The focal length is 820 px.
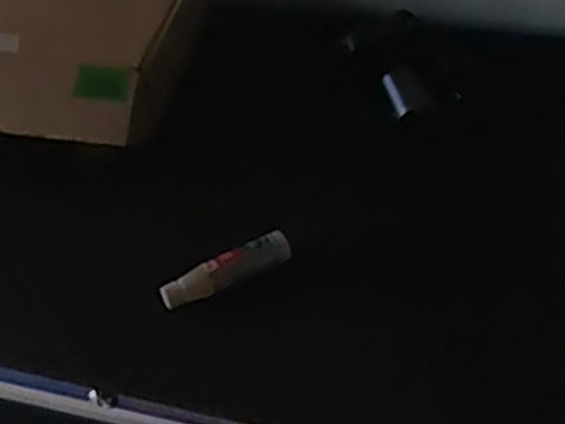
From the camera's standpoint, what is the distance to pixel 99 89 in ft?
2.37

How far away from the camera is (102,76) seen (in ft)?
2.37

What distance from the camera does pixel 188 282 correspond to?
61.6 cm

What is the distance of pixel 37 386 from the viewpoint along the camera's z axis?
627 millimetres

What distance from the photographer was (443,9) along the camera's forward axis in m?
0.83

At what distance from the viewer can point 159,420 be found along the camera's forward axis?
2.000 feet

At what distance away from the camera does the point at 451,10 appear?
0.83 meters
